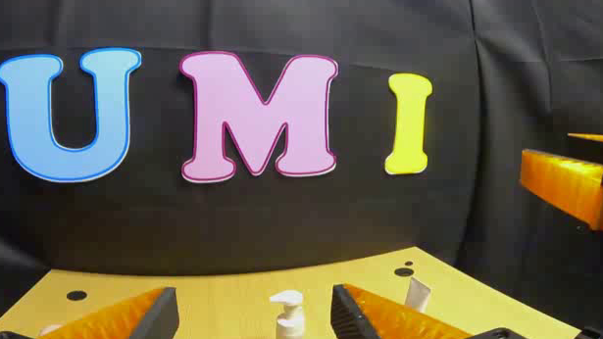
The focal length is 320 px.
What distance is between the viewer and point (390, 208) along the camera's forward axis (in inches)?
35.30

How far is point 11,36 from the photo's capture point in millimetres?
428

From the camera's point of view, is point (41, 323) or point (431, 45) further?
point (431, 45)

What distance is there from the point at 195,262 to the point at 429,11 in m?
1.111

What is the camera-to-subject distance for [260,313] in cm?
64.5

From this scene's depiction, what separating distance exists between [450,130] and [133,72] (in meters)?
0.925

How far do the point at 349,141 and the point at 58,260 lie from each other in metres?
0.853

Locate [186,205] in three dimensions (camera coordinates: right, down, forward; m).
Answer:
(-0.259, 0.096, 0.690)

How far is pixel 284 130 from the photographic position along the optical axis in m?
0.731

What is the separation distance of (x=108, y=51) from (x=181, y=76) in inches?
7.22

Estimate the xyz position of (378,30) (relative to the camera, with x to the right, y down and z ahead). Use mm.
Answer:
(229, -433, 796)

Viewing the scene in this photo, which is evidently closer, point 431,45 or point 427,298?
point 427,298

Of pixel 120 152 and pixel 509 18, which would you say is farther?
pixel 509 18

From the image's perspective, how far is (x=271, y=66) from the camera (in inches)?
27.19

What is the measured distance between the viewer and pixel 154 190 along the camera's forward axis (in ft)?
2.151

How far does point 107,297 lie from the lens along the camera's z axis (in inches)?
24.13

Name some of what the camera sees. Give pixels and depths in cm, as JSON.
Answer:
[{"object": "black cloth wall", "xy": [255, 209], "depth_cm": 75.1}, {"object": "small white tube", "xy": [417, 294], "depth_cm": 49.7}, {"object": "white pump bottle", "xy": [289, 328], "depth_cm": 43.8}]

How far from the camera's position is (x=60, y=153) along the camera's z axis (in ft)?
1.785
